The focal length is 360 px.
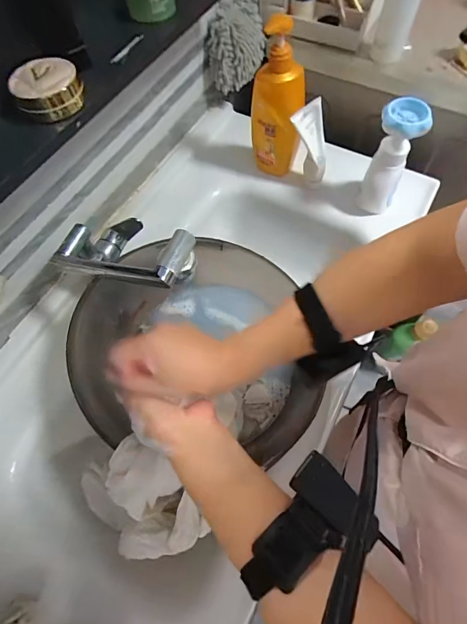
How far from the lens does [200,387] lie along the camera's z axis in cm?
34.4

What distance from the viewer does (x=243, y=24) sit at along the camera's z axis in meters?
0.639

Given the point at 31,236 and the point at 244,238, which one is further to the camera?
the point at 244,238

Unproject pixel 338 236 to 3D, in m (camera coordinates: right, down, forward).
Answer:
(0.206, -0.146, 0.696)

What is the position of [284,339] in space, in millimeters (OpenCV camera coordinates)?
(48, 26, 337)

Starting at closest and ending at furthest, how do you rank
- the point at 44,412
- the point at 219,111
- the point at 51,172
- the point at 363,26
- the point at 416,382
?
the point at 416,382, the point at 51,172, the point at 44,412, the point at 363,26, the point at 219,111

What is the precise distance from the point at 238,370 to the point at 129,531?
0.272 meters

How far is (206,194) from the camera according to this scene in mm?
712

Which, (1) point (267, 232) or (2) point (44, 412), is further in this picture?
(1) point (267, 232)

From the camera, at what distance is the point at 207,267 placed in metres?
0.654

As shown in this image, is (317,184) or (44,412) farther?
(317,184)

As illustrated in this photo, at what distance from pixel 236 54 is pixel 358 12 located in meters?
0.248

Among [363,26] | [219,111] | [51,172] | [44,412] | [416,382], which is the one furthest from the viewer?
[219,111]

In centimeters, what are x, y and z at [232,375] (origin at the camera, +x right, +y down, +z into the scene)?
(-0.1, 5.9, 34.1)

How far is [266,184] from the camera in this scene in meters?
0.715

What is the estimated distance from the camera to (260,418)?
57.5 centimetres

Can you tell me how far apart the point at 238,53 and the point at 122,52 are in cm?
32.0

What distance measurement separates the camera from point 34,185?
19.79 inches

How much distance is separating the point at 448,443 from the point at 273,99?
1.812 feet

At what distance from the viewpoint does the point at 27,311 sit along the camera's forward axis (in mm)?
579

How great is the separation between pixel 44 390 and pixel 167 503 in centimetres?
27.2

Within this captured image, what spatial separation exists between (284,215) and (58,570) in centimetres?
66.7

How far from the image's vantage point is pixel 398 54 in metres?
0.681
